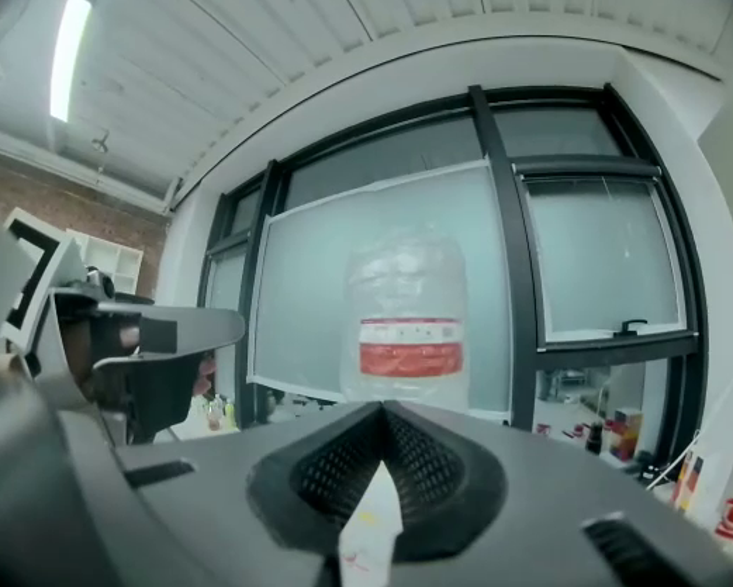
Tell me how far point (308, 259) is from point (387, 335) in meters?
1.064

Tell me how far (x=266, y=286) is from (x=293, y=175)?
1.014 meters

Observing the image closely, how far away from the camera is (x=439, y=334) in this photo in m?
0.335

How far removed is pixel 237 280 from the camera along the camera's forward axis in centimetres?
165.9

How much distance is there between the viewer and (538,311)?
2.128ft

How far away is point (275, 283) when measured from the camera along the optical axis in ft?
4.614

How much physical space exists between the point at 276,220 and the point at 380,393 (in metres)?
1.574

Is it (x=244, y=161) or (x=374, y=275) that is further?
(x=244, y=161)

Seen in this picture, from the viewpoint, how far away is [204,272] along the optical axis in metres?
1.891

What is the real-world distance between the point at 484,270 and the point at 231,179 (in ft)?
7.857

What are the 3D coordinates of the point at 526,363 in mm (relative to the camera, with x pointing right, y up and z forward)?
(577, -254, 631)

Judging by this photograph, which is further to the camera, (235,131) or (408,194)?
(235,131)

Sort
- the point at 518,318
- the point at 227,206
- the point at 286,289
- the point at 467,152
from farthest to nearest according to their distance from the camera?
1. the point at 227,206
2. the point at 286,289
3. the point at 467,152
4. the point at 518,318

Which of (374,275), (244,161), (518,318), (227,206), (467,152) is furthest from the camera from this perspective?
(227,206)

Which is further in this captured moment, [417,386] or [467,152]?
[467,152]

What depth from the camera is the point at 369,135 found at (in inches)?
51.93

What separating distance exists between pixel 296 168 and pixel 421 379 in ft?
6.376

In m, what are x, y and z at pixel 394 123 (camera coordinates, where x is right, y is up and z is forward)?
(0.175, 1.147, 1.208)

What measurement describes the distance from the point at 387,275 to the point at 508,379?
0.735 m

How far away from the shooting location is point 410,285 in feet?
1.139

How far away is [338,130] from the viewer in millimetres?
1356

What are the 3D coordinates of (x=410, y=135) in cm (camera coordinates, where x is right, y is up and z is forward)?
(27.5, 104.2, 120.6)

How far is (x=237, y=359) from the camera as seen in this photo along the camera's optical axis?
4.405 feet
